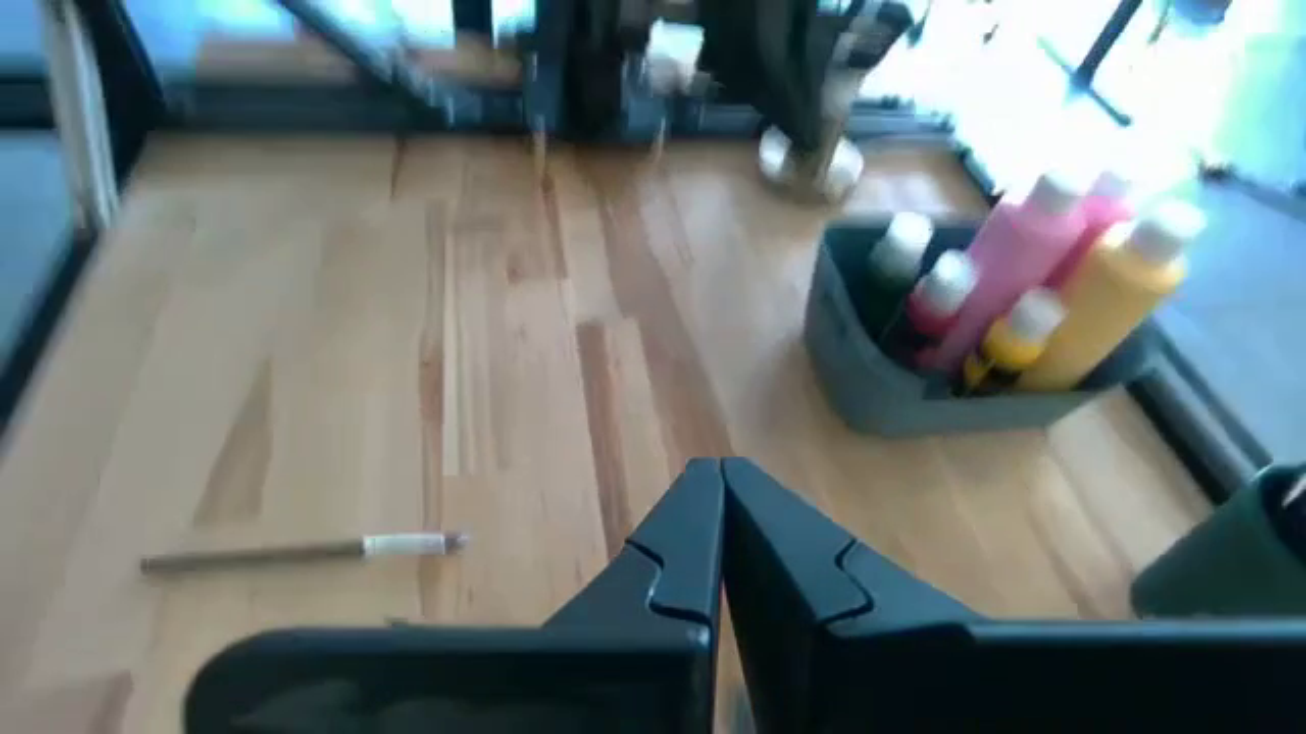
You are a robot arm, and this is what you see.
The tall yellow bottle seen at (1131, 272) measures 5.0 cm across.
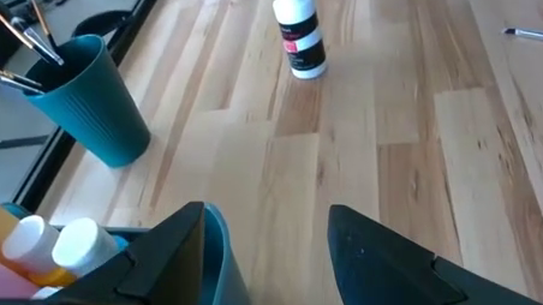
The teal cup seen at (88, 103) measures 6.5 cm across.
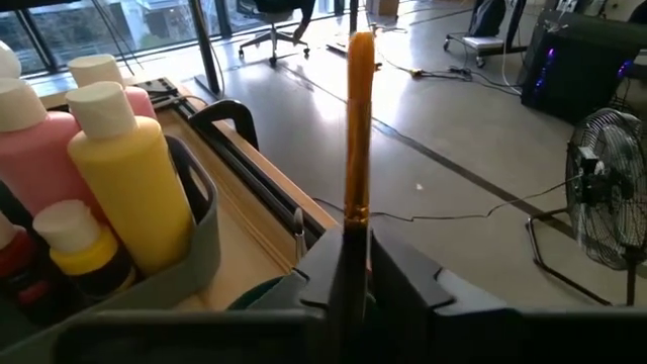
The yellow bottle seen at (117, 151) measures 4.8 cm across.
